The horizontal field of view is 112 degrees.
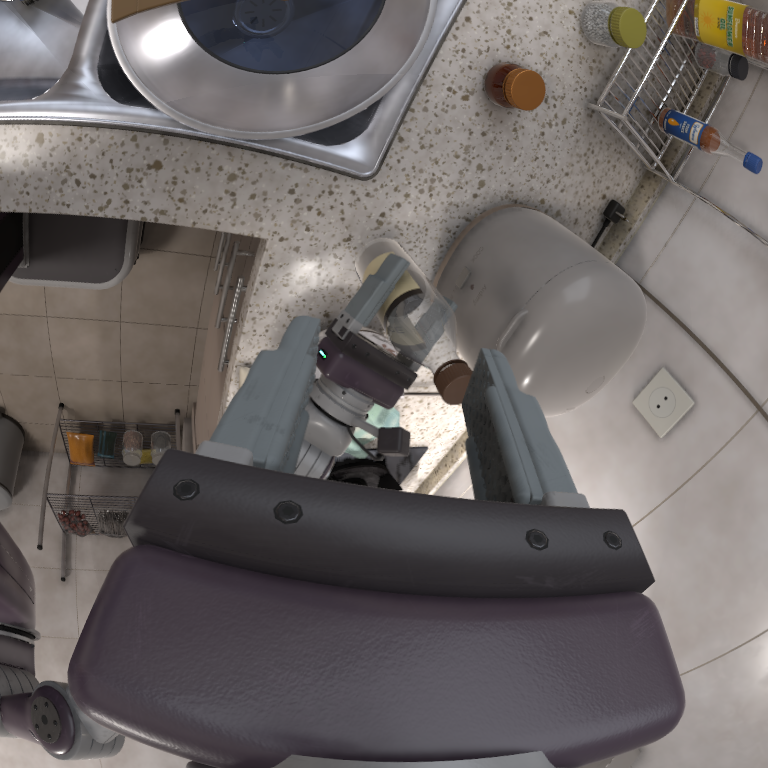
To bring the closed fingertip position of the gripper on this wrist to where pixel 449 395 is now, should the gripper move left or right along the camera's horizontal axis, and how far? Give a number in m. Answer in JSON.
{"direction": "right", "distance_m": 0.047}

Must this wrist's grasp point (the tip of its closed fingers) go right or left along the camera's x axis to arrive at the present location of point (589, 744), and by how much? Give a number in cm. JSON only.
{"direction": "right", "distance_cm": 2.3}

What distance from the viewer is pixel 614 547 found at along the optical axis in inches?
2.46

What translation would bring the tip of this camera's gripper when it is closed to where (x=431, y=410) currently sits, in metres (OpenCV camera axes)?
(0.093, 0.063, 0.654)

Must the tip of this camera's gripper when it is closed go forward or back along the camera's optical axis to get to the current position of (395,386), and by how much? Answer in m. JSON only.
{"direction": "forward", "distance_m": 0.254}

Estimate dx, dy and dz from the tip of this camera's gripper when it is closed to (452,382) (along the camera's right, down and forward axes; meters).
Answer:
(0.047, 0.007, 0.142)

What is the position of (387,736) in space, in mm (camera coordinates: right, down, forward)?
(0, 41, 33)

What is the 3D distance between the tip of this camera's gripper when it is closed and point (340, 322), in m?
0.236

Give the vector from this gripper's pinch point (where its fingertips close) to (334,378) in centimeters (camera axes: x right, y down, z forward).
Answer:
(-5.1, 0.3, 21.4)

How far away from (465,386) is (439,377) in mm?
22

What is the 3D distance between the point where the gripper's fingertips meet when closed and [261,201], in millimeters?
338

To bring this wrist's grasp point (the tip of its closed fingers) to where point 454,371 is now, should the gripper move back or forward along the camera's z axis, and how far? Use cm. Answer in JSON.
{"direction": "forward", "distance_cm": 14.7}

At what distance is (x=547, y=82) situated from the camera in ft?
1.230

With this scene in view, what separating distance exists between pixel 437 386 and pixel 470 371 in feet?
0.095

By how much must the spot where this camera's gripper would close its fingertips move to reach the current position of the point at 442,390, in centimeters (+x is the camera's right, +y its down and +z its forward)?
(4.1, 1.3, 14.9)

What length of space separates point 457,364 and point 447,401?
0.030 m

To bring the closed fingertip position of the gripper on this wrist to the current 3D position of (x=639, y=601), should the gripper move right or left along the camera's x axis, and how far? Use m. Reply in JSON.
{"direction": "right", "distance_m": 0.040}

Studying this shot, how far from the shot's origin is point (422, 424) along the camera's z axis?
2.734 ft

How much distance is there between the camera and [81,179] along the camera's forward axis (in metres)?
0.284

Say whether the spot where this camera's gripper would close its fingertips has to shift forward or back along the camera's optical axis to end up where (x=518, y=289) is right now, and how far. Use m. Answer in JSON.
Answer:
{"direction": "forward", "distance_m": 0.269}
